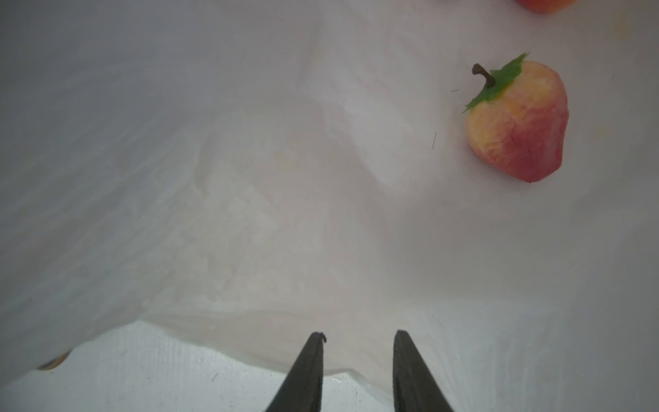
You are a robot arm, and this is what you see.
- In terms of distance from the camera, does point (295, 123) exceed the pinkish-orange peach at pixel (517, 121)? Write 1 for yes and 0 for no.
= 1
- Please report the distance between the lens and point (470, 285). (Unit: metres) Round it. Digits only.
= 0.18
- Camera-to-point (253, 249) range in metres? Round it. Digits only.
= 0.18
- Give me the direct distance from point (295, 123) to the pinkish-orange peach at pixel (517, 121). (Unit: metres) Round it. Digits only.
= 0.15
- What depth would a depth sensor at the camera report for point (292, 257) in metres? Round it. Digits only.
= 0.18
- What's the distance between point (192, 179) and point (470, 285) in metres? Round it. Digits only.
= 0.23
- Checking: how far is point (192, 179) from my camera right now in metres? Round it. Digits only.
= 0.18
